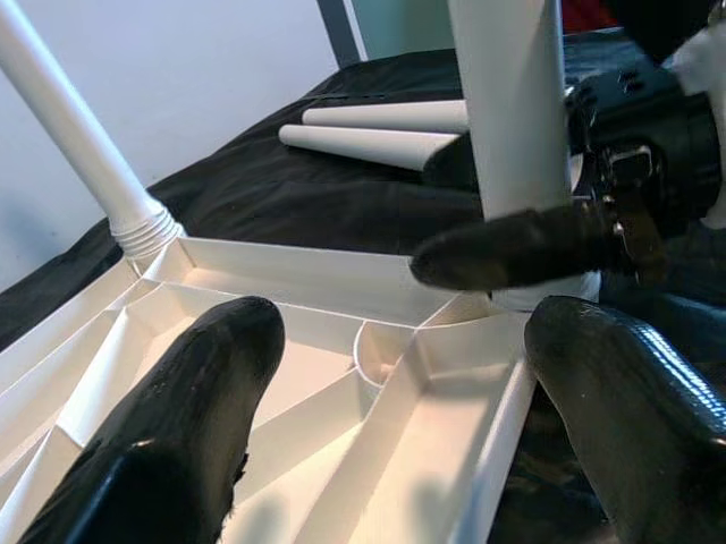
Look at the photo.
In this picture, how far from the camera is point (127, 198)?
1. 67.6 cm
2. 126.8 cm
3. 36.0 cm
3

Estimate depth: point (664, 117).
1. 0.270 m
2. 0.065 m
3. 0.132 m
3

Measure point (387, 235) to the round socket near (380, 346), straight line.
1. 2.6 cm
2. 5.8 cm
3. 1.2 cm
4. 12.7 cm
4

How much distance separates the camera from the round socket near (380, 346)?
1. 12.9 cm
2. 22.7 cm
2

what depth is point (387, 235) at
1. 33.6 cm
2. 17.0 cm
1

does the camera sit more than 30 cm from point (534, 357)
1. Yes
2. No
2

